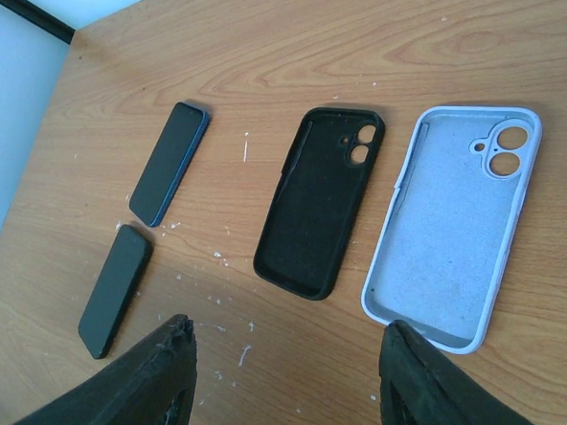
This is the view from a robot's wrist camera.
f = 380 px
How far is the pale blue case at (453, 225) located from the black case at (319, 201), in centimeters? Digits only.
10.3
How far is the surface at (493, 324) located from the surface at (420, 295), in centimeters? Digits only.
4.3
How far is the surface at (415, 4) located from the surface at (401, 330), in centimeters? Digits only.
30.2
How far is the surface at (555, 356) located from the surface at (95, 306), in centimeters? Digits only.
44.5
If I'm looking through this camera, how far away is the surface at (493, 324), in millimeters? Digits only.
212
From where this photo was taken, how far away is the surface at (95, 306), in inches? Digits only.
17.6
